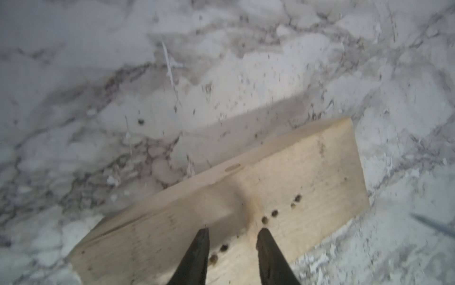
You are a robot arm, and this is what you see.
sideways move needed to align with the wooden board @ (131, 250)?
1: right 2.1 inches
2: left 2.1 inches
2

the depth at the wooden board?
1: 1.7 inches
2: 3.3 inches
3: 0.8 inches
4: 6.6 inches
2

